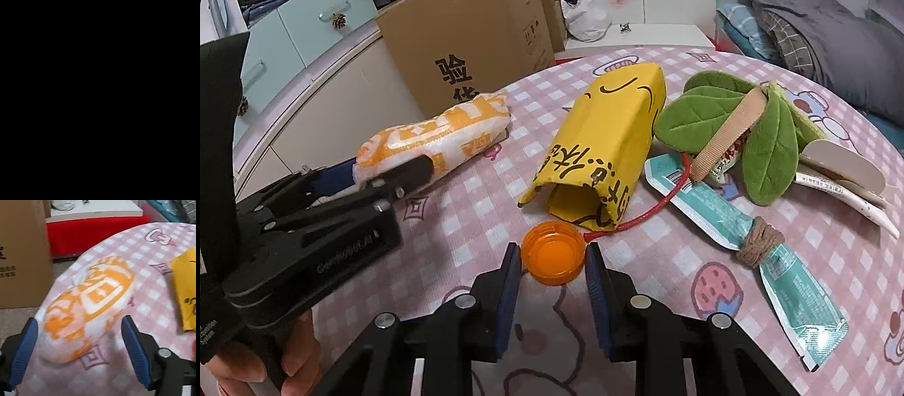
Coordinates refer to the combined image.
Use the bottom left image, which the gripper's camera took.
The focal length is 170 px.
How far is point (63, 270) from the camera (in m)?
1.231
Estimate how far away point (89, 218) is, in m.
1.072
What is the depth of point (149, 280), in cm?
18.6
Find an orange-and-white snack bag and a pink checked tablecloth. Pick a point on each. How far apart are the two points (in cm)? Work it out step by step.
Orange-and-white snack bag: pixel (88, 310), depth ≈ 10.8 cm
Pink checked tablecloth: pixel (134, 262), depth ≈ 21.0 cm
Offset across the image ≈ 7.7 cm
Depth offset = 21.0 - 10.8 = 10.2 cm
Total distance = √(offset across the image² + depth offset²) = √(7.7² + 10.2²) = 12.8 cm
